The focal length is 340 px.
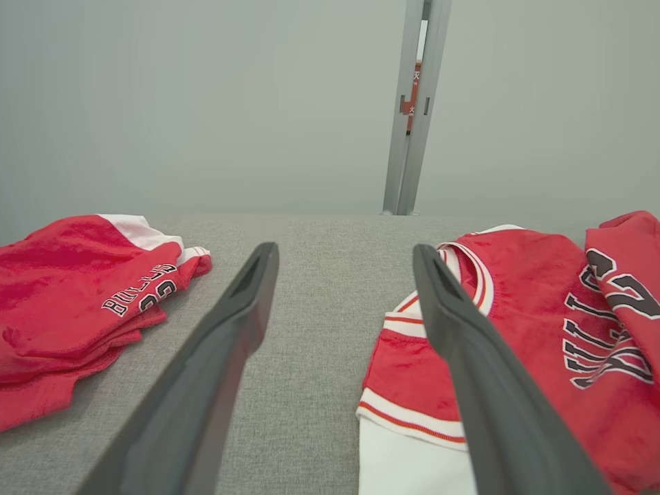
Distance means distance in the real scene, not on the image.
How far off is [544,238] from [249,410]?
30.0 centimetres

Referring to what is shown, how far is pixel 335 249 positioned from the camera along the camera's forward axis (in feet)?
1.258

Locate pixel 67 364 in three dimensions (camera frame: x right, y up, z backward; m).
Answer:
(-0.175, -0.078, -0.220)

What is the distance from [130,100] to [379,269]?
0.627 metres

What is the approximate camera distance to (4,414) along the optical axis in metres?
0.191

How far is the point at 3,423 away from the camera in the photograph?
0.187 metres

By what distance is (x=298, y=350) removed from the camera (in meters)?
0.259

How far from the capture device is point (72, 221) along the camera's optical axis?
0.326 metres

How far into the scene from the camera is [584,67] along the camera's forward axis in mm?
655

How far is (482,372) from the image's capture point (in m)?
0.067

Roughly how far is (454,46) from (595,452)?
682mm

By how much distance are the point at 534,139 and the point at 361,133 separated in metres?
0.389

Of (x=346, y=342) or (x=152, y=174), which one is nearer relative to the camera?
(x=346, y=342)

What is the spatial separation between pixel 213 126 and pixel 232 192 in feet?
0.487

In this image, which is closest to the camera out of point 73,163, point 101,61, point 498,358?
point 498,358

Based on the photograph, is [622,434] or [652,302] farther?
[652,302]

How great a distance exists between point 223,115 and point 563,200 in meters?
0.817

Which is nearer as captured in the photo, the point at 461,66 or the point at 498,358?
the point at 498,358

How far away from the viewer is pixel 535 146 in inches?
28.93

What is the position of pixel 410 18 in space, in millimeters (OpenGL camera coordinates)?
(151, 427, -602)

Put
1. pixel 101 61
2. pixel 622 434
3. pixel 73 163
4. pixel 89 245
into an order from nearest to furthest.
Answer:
pixel 622 434 → pixel 89 245 → pixel 101 61 → pixel 73 163

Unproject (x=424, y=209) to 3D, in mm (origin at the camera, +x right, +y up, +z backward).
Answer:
(229, 92, -804)

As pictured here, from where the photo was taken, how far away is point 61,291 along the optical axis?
299 millimetres
